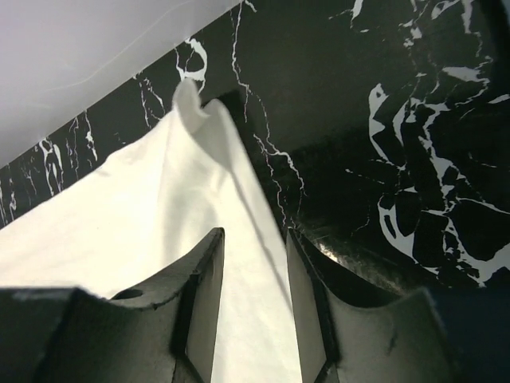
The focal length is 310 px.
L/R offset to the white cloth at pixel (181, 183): Left: 4.8 centimetres.
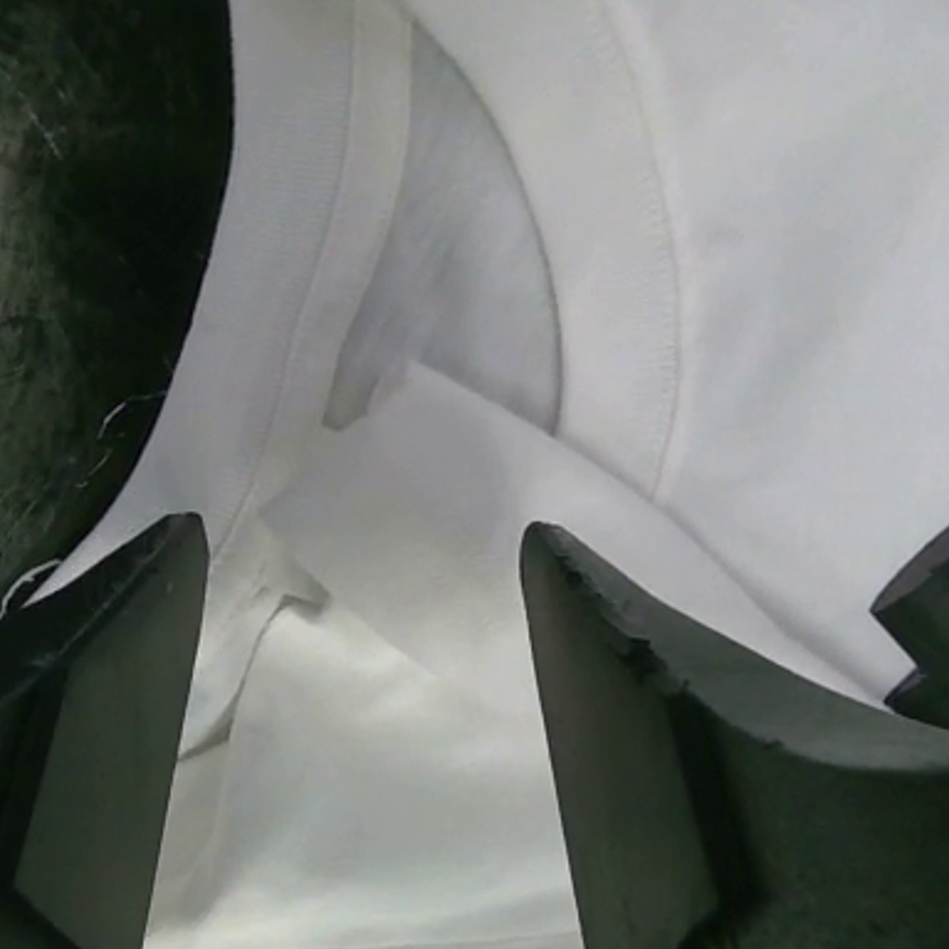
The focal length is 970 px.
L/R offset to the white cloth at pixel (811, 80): Right: 7.6 centimetres.
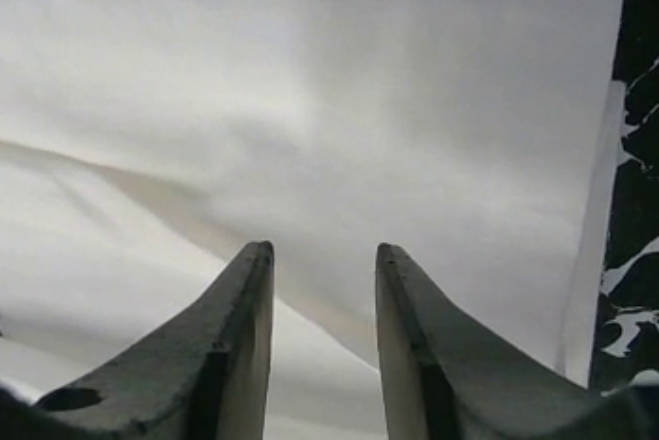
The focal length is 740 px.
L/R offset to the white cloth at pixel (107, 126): Left: 6.0 centimetres.
